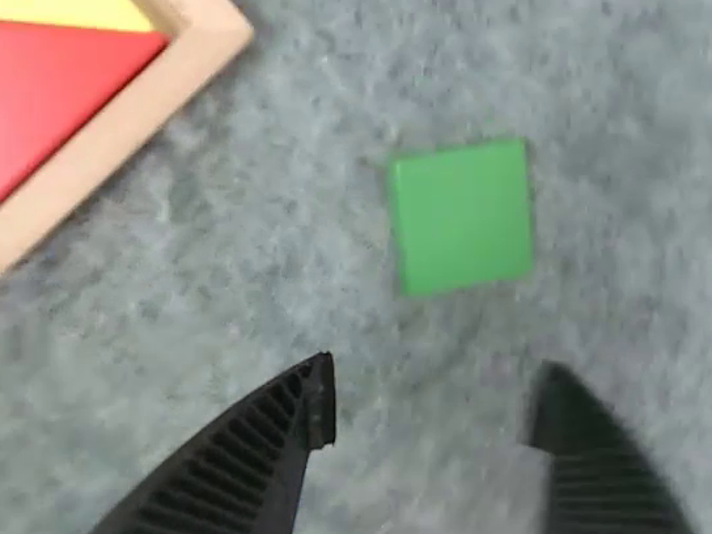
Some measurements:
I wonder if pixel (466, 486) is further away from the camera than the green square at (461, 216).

yes

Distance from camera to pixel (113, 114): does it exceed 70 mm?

yes

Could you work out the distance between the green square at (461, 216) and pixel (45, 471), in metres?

0.12 m

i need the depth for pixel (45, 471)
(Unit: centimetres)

15 cm

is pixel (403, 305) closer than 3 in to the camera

no

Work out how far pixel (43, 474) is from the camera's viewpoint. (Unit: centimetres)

15 cm

